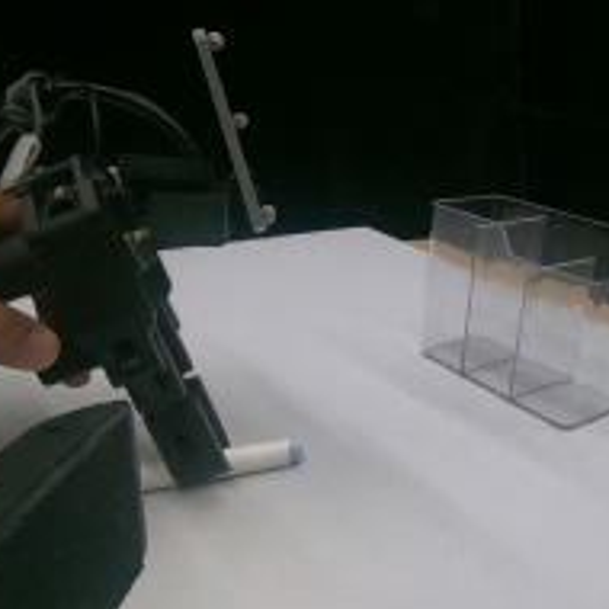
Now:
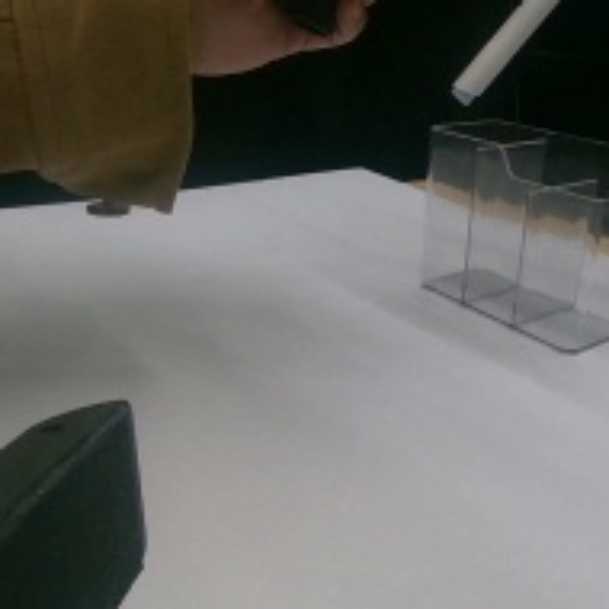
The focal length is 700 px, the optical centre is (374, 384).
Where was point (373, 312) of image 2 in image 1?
[373, 380]
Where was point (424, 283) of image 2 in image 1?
[424, 351]
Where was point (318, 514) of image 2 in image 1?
[311, 598]
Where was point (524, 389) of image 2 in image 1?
[519, 466]
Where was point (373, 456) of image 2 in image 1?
[367, 536]
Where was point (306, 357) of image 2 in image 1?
[304, 427]
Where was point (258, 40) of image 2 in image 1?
moved
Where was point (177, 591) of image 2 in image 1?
out of view
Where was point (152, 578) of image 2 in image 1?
out of view
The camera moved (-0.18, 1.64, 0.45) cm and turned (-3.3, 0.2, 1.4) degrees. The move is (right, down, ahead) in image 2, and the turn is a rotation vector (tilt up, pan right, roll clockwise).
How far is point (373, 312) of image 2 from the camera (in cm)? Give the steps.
Match in image 1: (373, 380)
Lens distortion: small
With the camera's turn undone = (373, 380) rotated by (3.3, -0.2, -1.4) degrees = (370, 340)
Disparity in y = 340 - 312 = 28 px
Pixels from centre = 340 - 384 = -44 px
Depth = (focal length * move down - pixels from centre * move ahead) / disparity = (700 * 1.64 - (-44) * 0.45) / 28 = (1148 - (-19.8)) / 28 = 1167.8 / 28 = 41.7 cm
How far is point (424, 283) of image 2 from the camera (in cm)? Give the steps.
Match in image 1: (424, 351)
Lens distortion: small
With the camera's turn undone = (424, 351) rotated by (3.3, -0.2, -1.4) degrees = (420, 309)
Disparity in y = 309 - 283 = 26 px
Pixels from centre = 309 - 384 = -75 px
Depth = (focal length * move down - pixels from centre * move ahead) / disparity = (700 * 1.64 - (-75) * 0.45) / 26 = (1148 - (-33.75)) / 26 = 1181.75 / 26 = 45.5 cm
